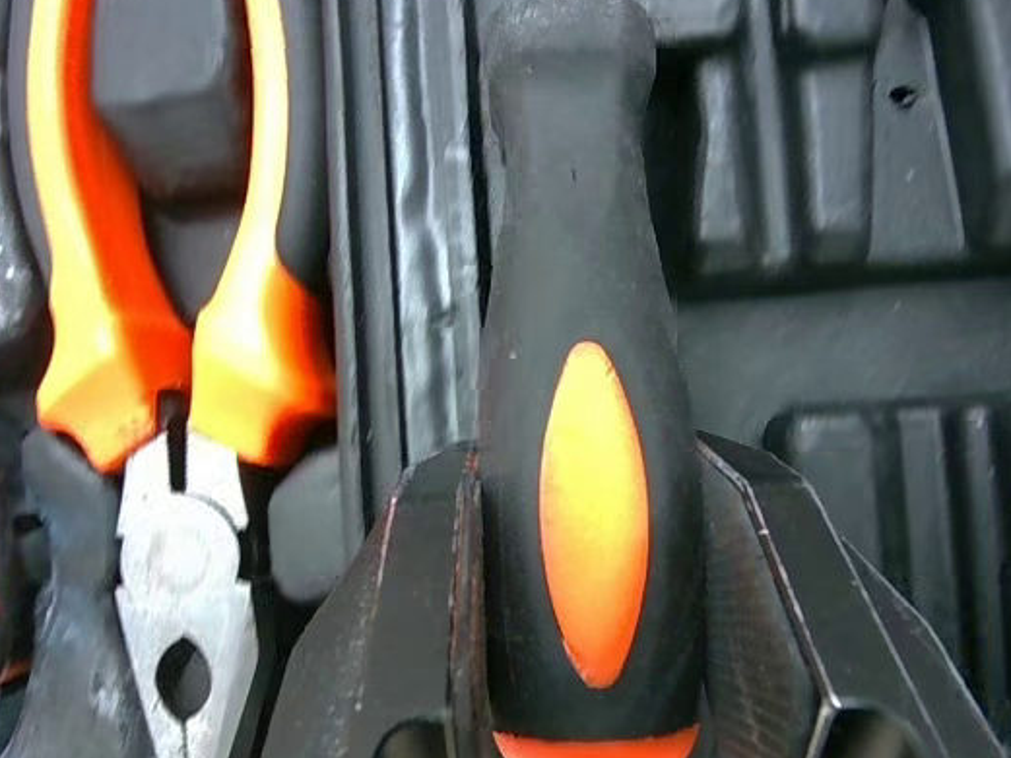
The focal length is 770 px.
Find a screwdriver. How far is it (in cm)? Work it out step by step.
Position in the image: (590, 442)
Edge pixels: (482, 383), (682, 376)
Size in pixels = √((682 − 482)² + (383 − 376)²) = 200 px
Physical size ≈ 2.1 cm
Depth = focal length × physical size ÷ size in pixels = 770 × 2.1 ÷ 200 = 8.1 cm
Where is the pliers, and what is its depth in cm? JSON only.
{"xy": [68, 247], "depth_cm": 11.9}
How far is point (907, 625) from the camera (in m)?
0.060
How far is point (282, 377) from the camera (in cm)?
11.4
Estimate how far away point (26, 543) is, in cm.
12.5
